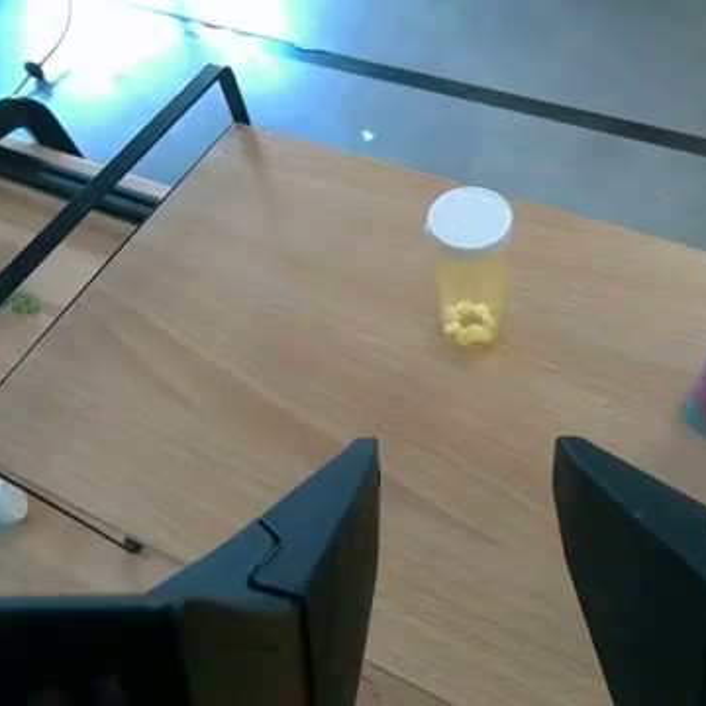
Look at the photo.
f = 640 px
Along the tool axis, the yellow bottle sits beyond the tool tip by 103 mm.
